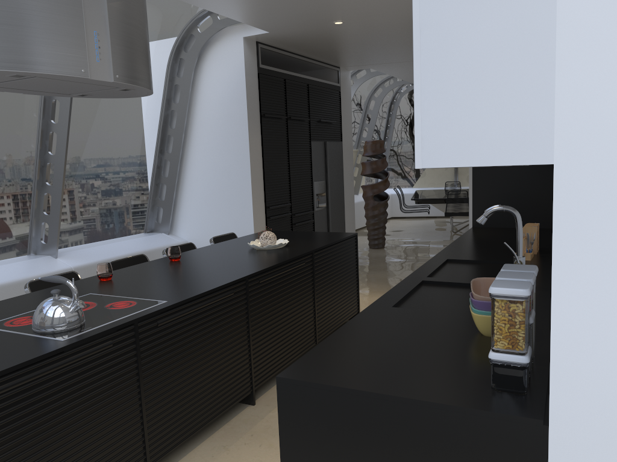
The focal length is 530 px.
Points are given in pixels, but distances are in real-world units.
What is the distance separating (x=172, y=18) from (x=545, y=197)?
13.7 ft

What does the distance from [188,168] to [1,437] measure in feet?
15.5

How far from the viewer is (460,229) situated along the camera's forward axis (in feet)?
34.4

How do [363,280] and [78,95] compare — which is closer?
[78,95]

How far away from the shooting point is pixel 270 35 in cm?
578

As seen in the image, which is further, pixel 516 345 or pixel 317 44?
pixel 317 44

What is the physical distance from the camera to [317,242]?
4549mm

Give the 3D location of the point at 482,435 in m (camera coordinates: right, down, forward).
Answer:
(0.48, 0.57, 1.47)

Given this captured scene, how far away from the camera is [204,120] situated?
20.3 feet

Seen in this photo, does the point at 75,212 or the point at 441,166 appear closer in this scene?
the point at 441,166

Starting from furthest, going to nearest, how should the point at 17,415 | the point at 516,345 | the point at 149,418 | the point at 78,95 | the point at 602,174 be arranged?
the point at 78,95
the point at 149,418
the point at 17,415
the point at 516,345
the point at 602,174

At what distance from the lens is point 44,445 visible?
2080 millimetres

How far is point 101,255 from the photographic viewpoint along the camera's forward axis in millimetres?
5513

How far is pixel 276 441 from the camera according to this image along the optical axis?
9.79 feet

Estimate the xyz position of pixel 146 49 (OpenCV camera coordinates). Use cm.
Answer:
(-81, -92, 269)

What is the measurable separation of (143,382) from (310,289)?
1.83 metres

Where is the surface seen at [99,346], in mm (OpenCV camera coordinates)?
(-902, 499, 2301)

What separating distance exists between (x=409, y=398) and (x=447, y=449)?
0.57 feet

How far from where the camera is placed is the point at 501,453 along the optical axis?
4.77 ft

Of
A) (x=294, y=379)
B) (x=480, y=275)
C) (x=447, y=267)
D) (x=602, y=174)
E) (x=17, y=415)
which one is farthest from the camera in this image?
(x=447, y=267)

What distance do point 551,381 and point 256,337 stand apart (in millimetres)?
2317

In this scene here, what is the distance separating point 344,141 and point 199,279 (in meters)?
5.36

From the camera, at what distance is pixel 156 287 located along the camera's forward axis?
10.2ft
